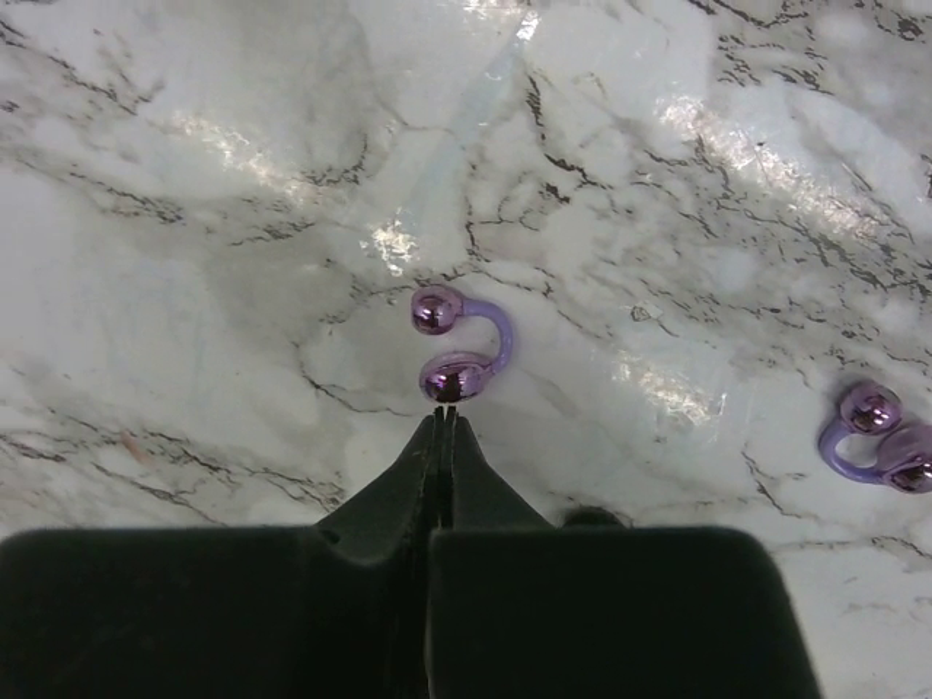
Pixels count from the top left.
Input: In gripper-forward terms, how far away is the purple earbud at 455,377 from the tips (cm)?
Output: 1.3
